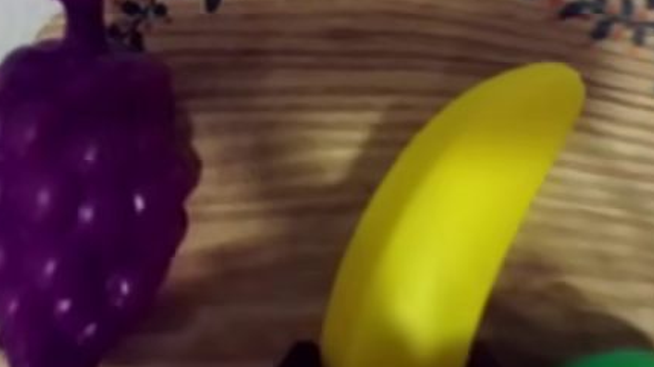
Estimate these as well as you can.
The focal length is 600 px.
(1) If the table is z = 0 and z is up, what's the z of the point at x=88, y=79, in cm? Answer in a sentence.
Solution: It's 5.0 centimetres up.
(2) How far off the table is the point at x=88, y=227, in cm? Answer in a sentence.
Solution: Its height is 4.4 centimetres.
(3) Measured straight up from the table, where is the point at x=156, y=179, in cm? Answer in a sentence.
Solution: Its height is 2.7 centimetres.
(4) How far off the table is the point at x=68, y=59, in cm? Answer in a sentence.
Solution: It's 5.2 centimetres up.
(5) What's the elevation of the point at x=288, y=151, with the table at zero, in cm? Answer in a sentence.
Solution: It's 0.0 centimetres up.
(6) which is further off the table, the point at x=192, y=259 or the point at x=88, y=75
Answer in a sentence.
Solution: The point at x=88, y=75 is higher.
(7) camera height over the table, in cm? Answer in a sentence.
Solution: It's 17.4 centimetres up.
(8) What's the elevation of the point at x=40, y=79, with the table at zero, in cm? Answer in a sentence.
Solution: It's 5.5 centimetres up.
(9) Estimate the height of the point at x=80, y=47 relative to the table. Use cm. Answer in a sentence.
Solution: It's 4.9 centimetres up.
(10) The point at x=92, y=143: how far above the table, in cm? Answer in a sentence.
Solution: It's 4.9 centimetres up.
